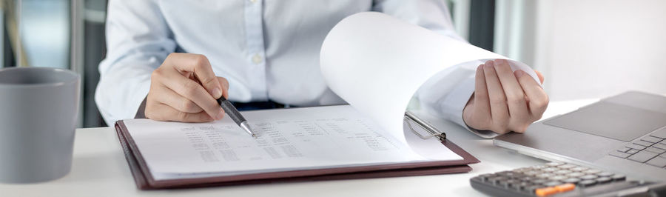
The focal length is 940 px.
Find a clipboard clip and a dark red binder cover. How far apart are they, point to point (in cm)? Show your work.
Clipboard clip: at (423, 127), depth ≈ 94.9 cm
Dark red binder cover: at (287, 177), depth ≈ 80.2 cm
Offset in the image plane ≈ 13.6 cm
Depth offset = 94.9 − 80.2 = 14.7 cm
Distance = √(offset in the image plane² + depth offset²) = √(13.6² + 14.7²) = 20.0 cm
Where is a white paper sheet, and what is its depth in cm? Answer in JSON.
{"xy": [271, 144], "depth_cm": 87.3}
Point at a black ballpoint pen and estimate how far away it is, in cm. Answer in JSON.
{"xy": [235, 115], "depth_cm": 93.0}
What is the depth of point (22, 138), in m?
0.76
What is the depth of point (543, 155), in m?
0.87
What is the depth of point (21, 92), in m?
0.75
